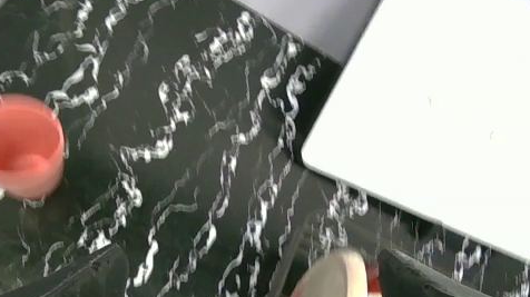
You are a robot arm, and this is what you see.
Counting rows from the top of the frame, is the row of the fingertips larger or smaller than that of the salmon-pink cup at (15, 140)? larger
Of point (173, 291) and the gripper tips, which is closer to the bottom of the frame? point (173, 291)
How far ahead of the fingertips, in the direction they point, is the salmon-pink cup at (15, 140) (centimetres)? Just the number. 24.6
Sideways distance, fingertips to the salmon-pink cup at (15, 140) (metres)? left by 0.248
